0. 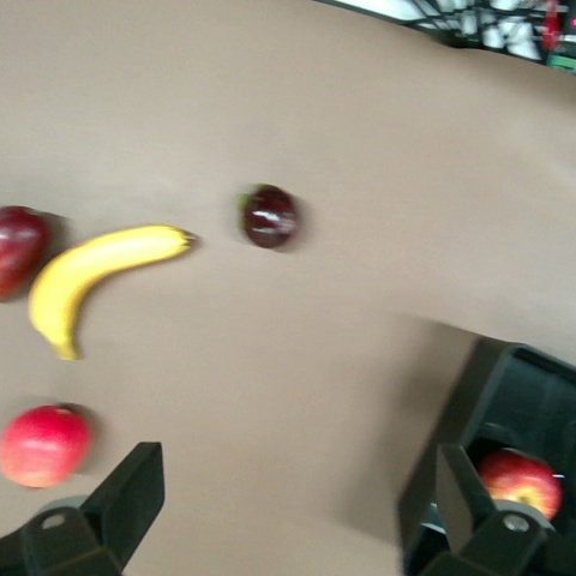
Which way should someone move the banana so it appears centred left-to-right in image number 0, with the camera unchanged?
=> Right.
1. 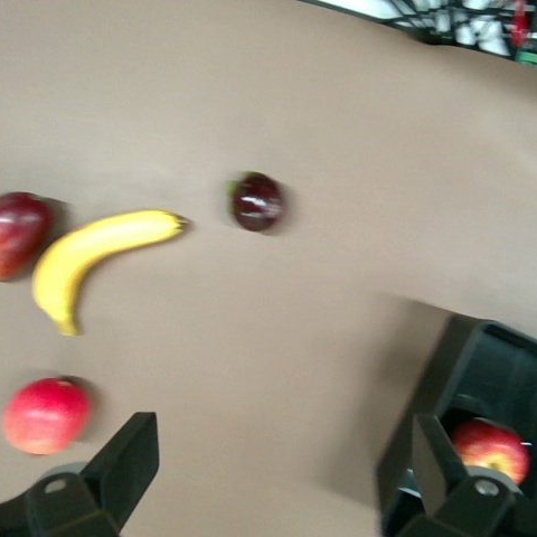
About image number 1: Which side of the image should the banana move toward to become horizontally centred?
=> Right.
